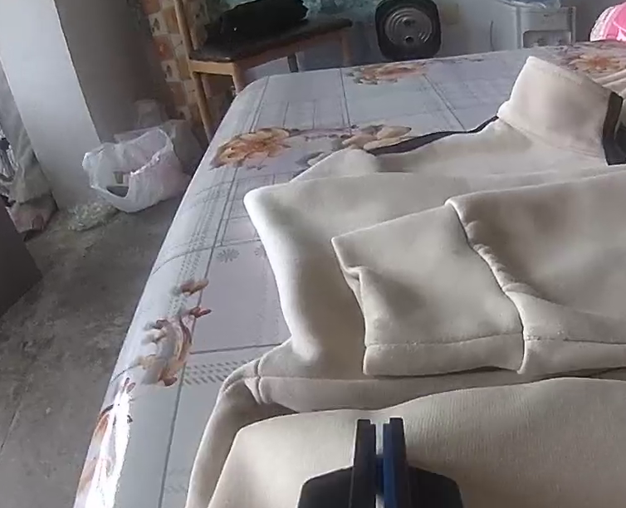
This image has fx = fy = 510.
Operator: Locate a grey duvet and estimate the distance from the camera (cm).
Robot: Not in frame
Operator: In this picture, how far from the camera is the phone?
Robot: Can't see any phone
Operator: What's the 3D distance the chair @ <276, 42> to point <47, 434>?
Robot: 104.5 centimetres
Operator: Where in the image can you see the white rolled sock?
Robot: Not found
